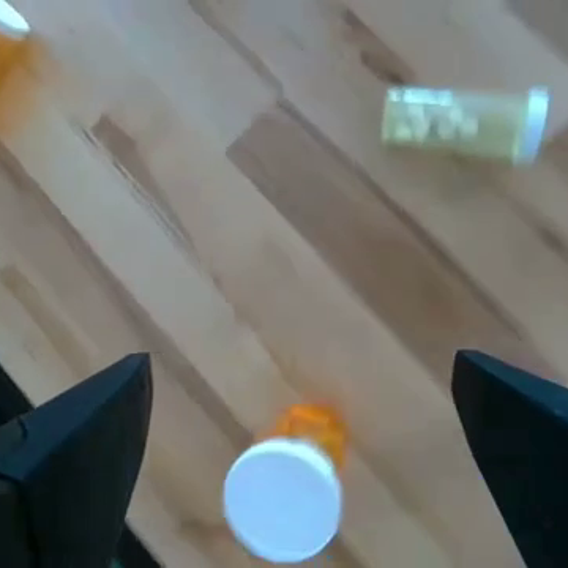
forward distance from the fingertips along the gripper's axis to the white cap near column 280, row 488 (metres) = 0.06
wrist image vertical delta from the gripper's centerline to the white cap near column 280, row 488 (metres) = 0.08 down
